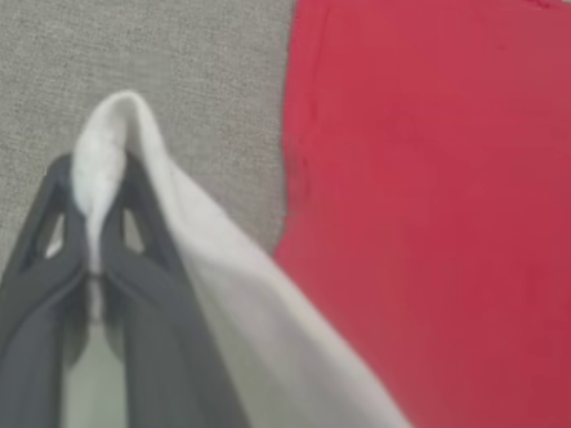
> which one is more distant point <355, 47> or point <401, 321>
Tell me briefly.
Point <355, 47>, it's more distant.
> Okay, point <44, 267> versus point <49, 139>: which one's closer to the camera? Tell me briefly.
Point <44, 267>, I think.
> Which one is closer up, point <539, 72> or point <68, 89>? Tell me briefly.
point <68, 89>
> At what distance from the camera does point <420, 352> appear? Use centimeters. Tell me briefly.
Close to 19.9 centimeters.
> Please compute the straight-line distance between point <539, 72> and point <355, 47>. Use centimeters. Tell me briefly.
9.0 centimeters or so.
